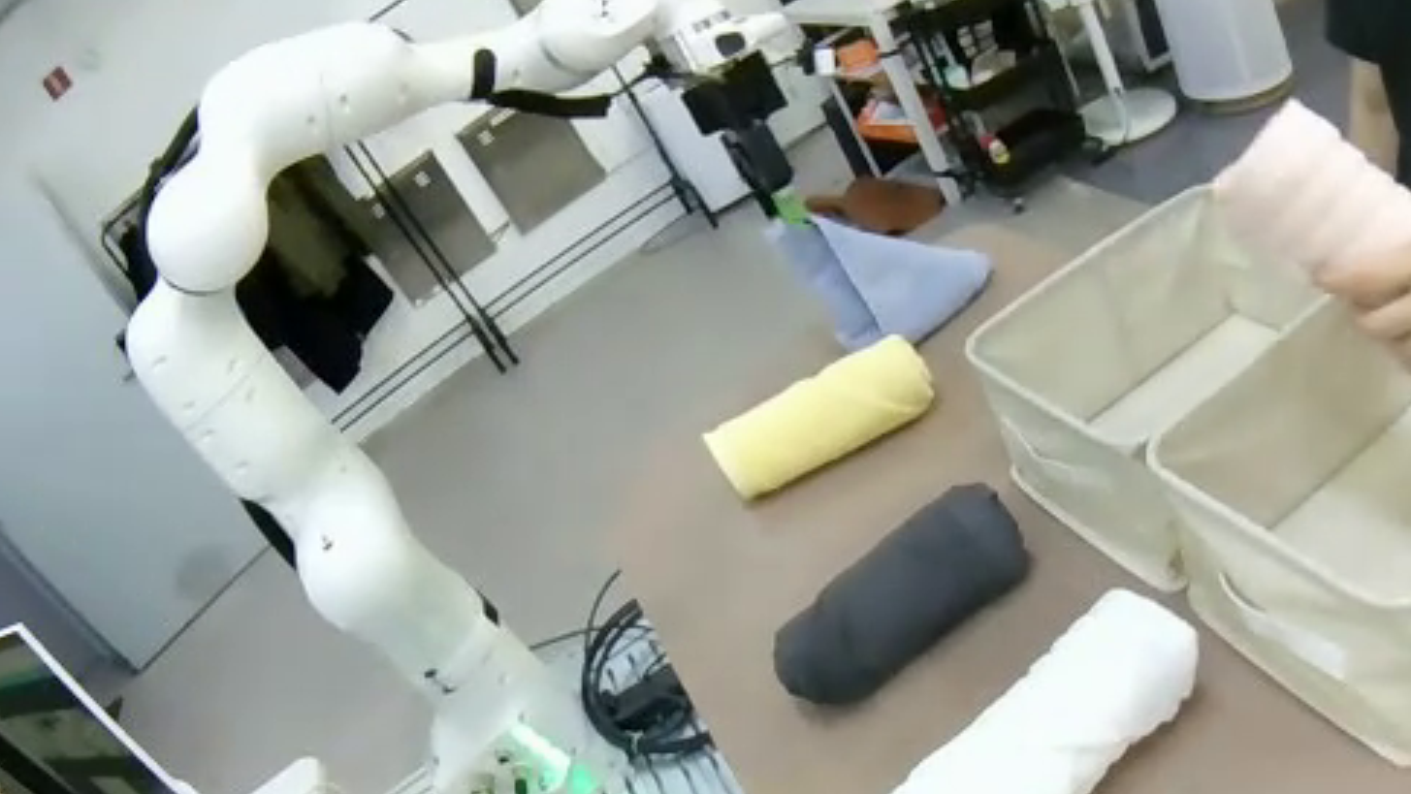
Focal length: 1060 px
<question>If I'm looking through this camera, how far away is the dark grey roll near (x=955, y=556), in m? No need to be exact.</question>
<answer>About 0.76 m from the camera.</answer>
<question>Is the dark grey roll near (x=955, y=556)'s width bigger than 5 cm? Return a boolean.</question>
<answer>true</answer>
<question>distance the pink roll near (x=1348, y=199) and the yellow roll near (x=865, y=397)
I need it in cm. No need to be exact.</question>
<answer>About 55 cm, straight-line.</answer>
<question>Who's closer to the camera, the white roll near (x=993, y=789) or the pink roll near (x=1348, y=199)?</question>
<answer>the pink roll</answer>
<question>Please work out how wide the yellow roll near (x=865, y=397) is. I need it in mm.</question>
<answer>It's about 76 mm across.</answer>
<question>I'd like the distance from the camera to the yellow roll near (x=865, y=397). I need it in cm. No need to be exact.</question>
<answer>About 97 cm.</answer>
